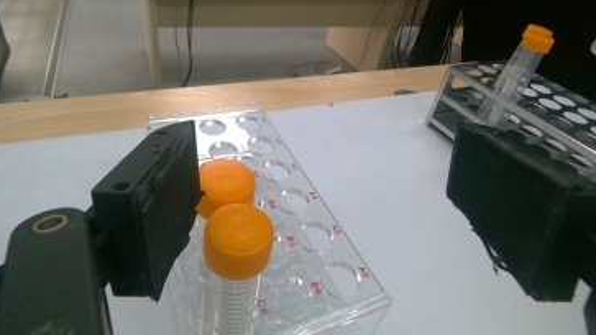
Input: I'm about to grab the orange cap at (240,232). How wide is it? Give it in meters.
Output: 0.019m.
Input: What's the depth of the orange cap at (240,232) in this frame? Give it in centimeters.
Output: 10.4cm.
